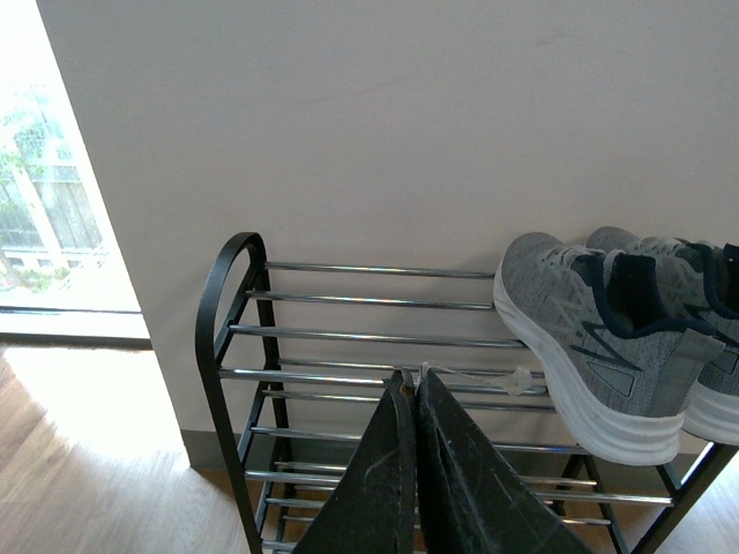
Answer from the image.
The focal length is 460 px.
What's the depth of the surface at (x=534, y=179) in this frame? Answer in a sentence.
I'd say 50.3 centimetres.
Can you tell if the surface at (x=656, y=164) is closer to the camera than the surface at (x=612, y=448)? Yes or no?
No.
Quick check: how far is the surface at (x=122, y=89) from the surface at (x=612, y=448)? Tell me briefly.
Close to 54.3 centimetres.
I need to know: is the surface at (x=322, y=140) over 30 centimetres from the camera? Yes or no?
Yes.
I want to know how far the surface at (x=122, y=89) is from the camera. Answer in a sentence.
The depth is 46.7 centimetres.
